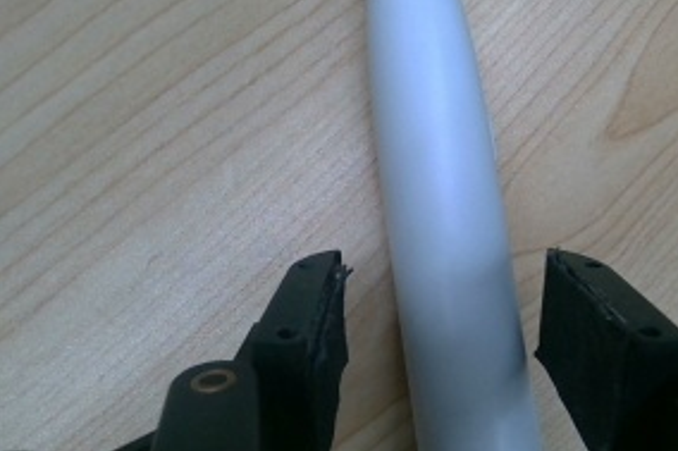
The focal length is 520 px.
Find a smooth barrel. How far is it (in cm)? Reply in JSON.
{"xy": [476, 414], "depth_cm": 8.7}
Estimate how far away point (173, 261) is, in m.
0.118
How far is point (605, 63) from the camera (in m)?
0.130
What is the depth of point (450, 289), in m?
0.088
